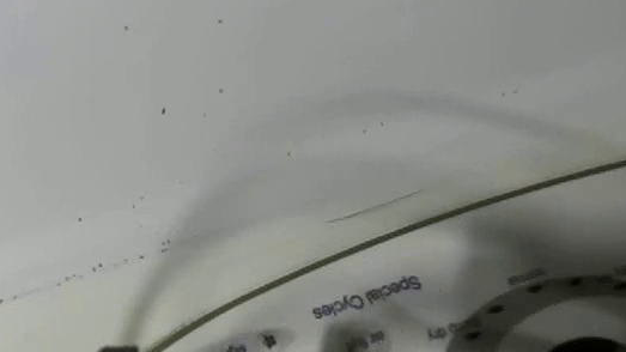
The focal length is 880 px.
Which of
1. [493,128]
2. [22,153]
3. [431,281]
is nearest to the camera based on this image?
[22,153]

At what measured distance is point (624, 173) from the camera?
0.363m

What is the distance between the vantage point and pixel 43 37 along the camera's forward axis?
0.972ft

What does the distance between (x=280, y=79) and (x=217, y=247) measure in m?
0.069

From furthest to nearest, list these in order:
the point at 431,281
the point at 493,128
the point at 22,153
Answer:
the point at 493,128 → the point at 431,281 → the point at 22,153

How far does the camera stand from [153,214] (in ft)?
1.094

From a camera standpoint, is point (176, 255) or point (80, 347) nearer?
point (80, 347)

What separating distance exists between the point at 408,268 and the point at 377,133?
0.186 ft

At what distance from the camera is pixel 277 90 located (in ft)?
1.091

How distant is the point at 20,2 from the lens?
0.289 m

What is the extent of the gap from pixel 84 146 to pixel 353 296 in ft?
0.370

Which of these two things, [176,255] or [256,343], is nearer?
[256,343]

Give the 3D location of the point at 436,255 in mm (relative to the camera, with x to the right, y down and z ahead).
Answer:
(46, 31, 337)

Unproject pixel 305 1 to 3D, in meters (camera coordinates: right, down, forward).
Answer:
(-0.004, -0.062, 0.324)

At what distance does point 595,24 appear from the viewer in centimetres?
36.7

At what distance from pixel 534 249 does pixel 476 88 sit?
68 millimetres

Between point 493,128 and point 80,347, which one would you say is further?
point 493,128

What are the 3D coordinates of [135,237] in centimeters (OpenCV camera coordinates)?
(-6.9, 2.4, 33.4)

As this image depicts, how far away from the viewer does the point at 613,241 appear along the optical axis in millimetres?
342

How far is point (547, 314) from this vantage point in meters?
0.321

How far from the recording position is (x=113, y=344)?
313 millimetres

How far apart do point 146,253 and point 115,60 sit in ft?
0.252

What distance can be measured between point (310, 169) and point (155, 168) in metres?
0.062
